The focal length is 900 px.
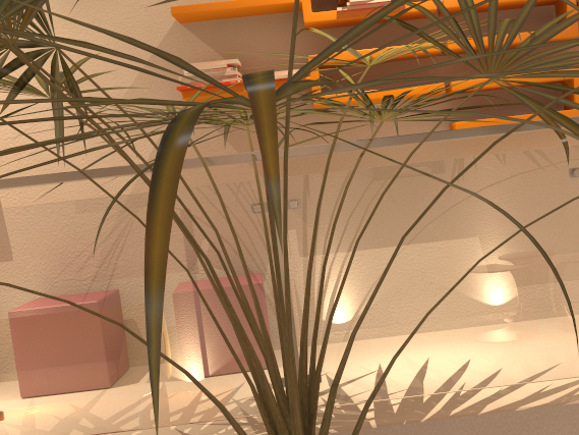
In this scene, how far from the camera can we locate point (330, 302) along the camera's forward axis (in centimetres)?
282

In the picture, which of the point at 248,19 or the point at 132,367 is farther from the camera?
the point at 248,19

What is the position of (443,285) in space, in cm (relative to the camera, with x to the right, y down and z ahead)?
(48, 21, 280)

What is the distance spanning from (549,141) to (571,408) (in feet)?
5.68

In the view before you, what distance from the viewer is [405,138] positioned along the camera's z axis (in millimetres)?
2808

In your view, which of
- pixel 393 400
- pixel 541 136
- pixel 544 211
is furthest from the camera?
pixel 541 136

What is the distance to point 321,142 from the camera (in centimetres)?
422

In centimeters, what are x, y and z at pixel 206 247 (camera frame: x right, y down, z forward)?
(-26, 9, 283)

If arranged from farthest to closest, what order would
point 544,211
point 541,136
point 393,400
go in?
point 541,136
point 393,400
point 544,211

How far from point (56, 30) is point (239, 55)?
2.73ft

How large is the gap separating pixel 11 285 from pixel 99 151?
2649mm

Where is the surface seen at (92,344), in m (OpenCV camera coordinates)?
(-0.61, 0.40, 2.86)

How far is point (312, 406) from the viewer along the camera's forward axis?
2.22 meters

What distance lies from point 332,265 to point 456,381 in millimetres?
543

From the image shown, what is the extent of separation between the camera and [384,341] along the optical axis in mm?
2822

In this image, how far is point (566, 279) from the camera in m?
2.79

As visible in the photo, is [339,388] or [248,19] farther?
[248,19]

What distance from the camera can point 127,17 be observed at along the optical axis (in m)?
4.23

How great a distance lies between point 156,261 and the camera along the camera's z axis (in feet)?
2.10

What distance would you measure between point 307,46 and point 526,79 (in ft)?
3.31

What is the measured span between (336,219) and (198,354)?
71cm

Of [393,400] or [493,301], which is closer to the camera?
[493,301]

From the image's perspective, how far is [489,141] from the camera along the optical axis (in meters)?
4.19
